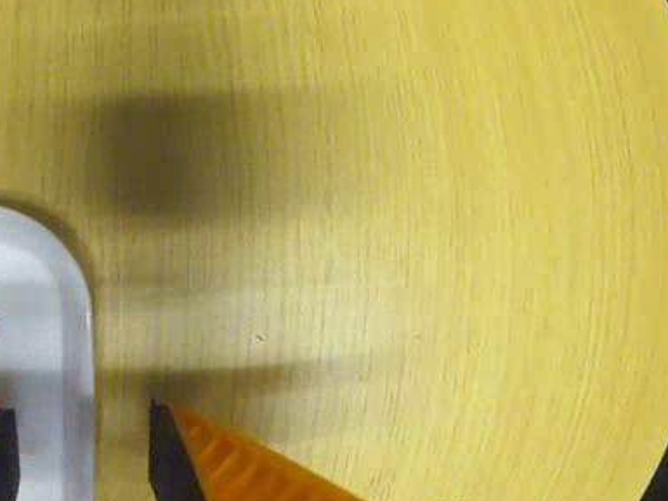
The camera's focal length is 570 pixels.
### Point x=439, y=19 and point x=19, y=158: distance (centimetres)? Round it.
15

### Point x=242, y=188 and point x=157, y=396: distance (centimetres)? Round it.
8

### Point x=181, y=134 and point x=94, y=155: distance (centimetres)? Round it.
3

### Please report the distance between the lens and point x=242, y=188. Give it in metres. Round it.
0.17

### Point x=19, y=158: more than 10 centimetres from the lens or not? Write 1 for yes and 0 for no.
1

